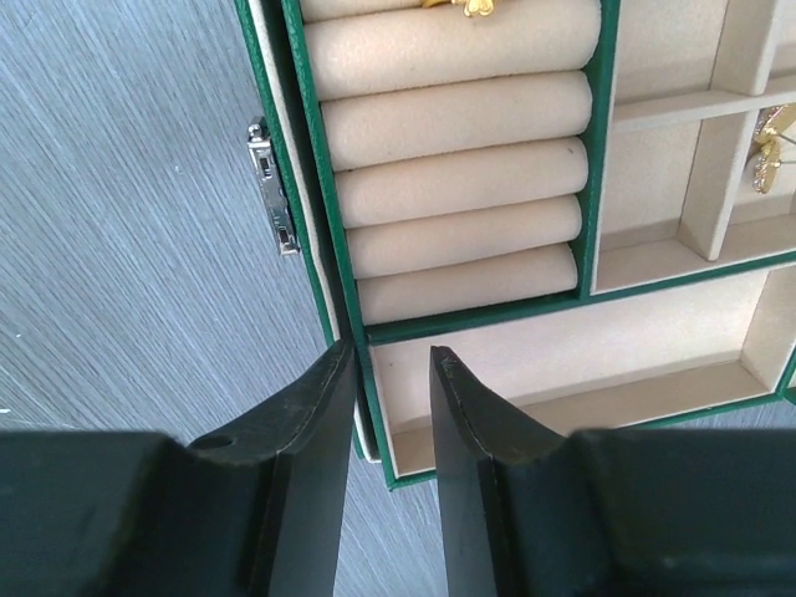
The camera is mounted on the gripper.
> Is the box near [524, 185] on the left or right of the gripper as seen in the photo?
Looks like right.
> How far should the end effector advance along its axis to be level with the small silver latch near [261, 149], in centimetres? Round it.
Close to 2 centimetres.
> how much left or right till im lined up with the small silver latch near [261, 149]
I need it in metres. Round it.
Should be 0.03 metres left.
